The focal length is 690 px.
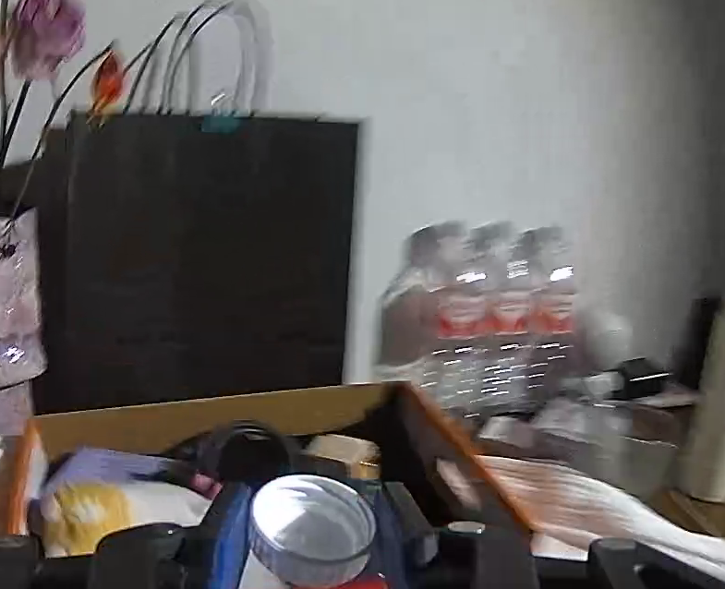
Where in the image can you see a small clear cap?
(314,530)

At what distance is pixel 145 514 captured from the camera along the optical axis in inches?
16.49

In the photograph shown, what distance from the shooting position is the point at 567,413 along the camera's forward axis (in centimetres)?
66.4

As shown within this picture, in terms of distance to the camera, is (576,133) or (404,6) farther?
(576,133)

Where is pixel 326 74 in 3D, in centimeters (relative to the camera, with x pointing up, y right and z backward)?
(22.0, -3.4, -66.3)

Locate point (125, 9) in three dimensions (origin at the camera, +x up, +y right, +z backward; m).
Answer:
(0.273, -0.220, -0.587)

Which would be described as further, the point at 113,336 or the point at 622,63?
the point at 622,63

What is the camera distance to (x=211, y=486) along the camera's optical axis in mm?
488

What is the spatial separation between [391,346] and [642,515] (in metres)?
0.360

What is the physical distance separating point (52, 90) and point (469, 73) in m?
0.425

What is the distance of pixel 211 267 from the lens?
58.1cm

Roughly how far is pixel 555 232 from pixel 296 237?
335 millimetres

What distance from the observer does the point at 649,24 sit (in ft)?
2.488

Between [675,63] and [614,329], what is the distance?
351 mm

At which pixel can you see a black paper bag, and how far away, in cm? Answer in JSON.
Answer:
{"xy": [212, 256], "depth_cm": 57.9}

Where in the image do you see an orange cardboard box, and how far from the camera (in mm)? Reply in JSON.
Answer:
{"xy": [453, 450], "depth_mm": 520}

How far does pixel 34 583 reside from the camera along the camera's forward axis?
8.1cm

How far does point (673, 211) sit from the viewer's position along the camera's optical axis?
33.15 inches

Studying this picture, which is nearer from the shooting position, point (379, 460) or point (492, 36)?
point (379, 460)

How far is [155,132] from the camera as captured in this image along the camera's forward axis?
1.793 feet
